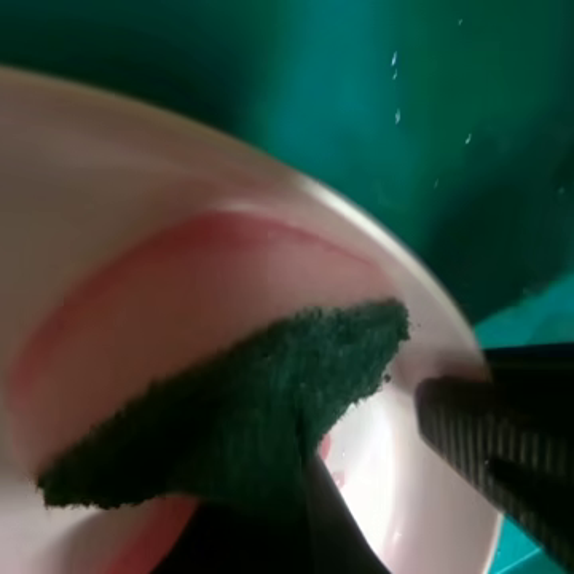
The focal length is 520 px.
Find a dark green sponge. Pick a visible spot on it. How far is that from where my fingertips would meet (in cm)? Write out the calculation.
Where the fingertips would meet: at (264, 471), depth ≈ 9.5 cm
Dark green sponge: at (209, 439), depth ≈ 8.1 cm
Forward = object depth − fingertip depth = 8.1 − 9.5 = -1.4 cm
Right of the fingertips ≈ -0.8 cm
Down from the fingertips ≈ -1.0 cm
Straight-line distance = √(forward² + right² + down²) = √((-1.4)² + (-0.8)² + (-1.0)²) = 1.9 cm
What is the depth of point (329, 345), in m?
0.084
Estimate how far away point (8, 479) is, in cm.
9.1
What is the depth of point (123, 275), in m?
0.079
